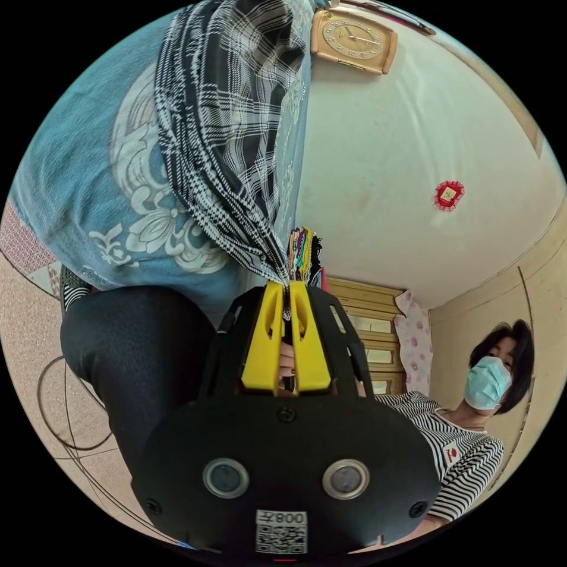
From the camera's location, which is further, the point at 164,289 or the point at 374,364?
the point at 374,364

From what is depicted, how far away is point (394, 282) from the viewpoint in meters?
2.158

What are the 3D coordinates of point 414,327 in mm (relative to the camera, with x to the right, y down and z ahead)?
(1979, 657, 2023)

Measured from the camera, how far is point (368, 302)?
2.257m

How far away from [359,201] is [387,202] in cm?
25.2

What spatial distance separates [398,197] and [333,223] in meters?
0.666

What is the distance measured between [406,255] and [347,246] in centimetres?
74.2

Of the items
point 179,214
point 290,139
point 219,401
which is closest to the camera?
point 219,401

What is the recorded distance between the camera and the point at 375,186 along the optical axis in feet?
3.629

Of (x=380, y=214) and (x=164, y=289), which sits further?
(x=380, y=214)

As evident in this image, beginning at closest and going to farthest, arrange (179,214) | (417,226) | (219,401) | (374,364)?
(219,401)
(179,214)
(417,226)
(374,364)

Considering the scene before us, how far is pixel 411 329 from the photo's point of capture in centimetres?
201.2

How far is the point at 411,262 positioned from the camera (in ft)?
5.636

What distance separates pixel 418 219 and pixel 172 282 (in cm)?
184.7

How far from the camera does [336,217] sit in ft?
4.910

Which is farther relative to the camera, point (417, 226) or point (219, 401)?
point (417, 226)

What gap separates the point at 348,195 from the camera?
1.249 m

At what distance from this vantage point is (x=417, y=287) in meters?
2.107

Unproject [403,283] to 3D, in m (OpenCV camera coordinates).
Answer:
(1.769, -0.015, 2.115)

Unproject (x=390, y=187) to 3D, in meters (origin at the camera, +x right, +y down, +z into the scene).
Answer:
(0.857, -0.781, 1.062)

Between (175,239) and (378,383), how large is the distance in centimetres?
268.7

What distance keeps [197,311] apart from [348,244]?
1.859 metres

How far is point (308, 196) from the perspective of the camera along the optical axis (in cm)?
135.3
